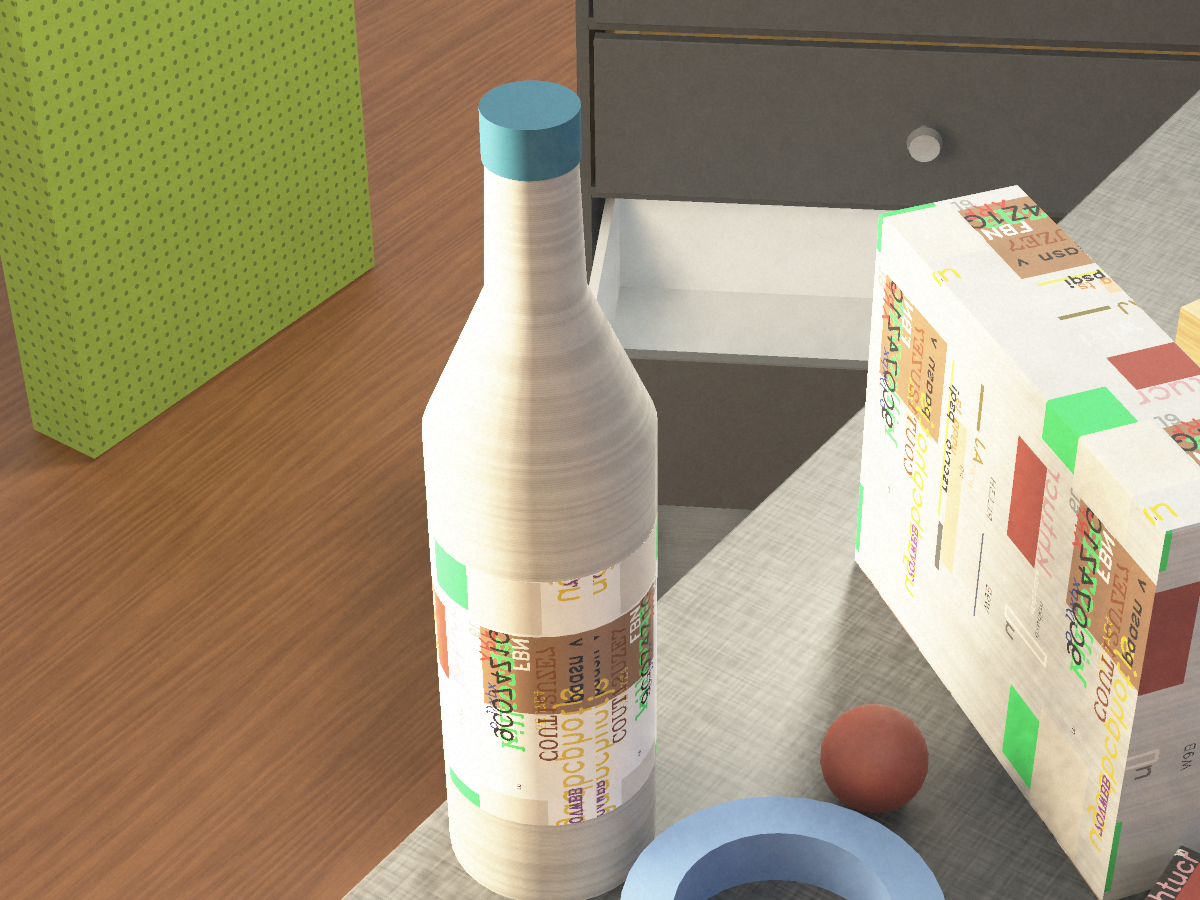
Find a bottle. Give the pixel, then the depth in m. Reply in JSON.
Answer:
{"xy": [543, 538], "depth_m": 0.746}

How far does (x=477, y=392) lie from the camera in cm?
73.4

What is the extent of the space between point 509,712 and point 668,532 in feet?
4.931

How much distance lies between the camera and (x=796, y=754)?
0.906m

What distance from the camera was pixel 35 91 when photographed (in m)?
2.178

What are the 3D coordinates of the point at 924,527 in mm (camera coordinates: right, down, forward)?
(126, 30, 920)

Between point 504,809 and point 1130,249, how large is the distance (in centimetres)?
52.4

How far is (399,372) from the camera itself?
2.551 meters

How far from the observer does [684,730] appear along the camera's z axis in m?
0.917

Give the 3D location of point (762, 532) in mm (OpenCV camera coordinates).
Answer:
(69, 35, 1013)

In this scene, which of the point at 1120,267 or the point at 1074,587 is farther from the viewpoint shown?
the point at 1120,267

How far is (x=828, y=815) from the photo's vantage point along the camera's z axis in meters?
0.847

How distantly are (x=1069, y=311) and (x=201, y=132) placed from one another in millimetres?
1669

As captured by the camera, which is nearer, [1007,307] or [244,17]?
[1007,307]

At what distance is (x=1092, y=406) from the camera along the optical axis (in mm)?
795

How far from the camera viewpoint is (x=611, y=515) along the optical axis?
0.750m

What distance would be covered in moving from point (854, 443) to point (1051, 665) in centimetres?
24.2

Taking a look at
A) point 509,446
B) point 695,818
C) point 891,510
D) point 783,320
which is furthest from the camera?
point 783,320
